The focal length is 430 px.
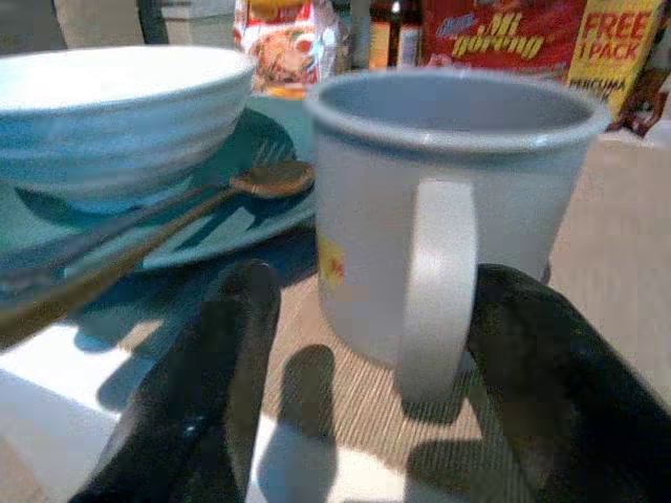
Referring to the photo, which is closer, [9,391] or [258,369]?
[258,369]

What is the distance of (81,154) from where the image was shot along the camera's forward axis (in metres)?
0.159

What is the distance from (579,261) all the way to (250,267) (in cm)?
14.9

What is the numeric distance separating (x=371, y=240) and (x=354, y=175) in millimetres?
17

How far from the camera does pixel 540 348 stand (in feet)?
0.224

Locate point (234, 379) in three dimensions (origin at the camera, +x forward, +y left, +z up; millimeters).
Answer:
(63, 15, -20)

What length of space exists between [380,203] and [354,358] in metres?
0.057

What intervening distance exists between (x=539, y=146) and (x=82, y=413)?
14.2 cm

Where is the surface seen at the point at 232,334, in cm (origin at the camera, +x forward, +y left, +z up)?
(7.1, 1.7, -1.5)

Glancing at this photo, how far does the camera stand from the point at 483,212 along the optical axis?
0.307ft

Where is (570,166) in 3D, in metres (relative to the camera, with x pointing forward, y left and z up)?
(0.099, -0.055, 0.019)

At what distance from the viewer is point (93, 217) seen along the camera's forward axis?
204 mm

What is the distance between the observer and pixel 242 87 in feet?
0.625

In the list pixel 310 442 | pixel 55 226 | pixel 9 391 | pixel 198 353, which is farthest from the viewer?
pixel 55 226

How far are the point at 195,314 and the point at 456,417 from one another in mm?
80

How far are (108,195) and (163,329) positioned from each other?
7.8 centimetres

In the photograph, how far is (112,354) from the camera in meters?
0.139

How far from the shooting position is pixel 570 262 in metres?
0.181

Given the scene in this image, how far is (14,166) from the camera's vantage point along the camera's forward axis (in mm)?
161

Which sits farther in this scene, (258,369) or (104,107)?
(104,107)

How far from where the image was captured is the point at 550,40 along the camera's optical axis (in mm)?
322

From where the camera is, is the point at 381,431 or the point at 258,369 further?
the point at 381,431

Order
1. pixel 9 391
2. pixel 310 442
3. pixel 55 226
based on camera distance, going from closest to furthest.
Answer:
pixel 310 442 → pixel 9 391 → pixel 55 226
